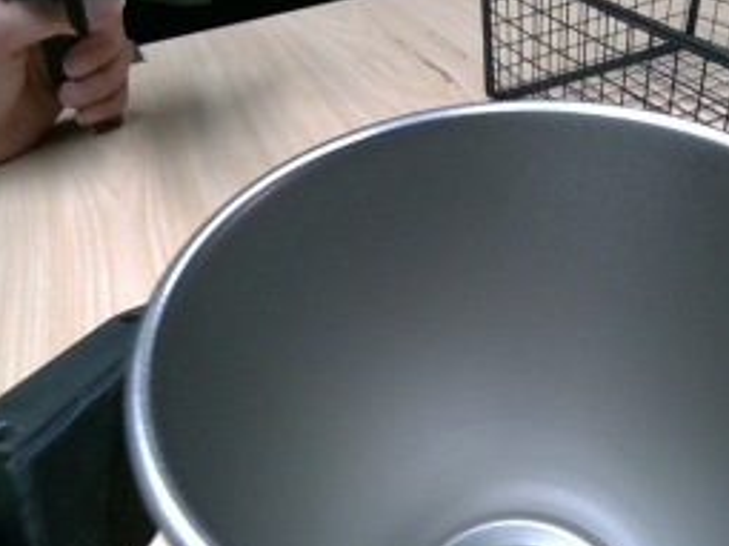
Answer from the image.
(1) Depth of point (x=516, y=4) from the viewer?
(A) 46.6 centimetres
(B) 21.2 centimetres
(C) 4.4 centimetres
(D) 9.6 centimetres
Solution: (A)
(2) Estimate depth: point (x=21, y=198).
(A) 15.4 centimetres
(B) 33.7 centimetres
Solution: (B)
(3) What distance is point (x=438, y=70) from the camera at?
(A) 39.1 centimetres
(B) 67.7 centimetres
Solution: (A)
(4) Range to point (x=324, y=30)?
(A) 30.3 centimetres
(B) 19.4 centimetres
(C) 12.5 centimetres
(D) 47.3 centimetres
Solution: (D)
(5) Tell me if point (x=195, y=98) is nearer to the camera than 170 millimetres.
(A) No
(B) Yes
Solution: (A)
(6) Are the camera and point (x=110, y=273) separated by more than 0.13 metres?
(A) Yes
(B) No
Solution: (A)
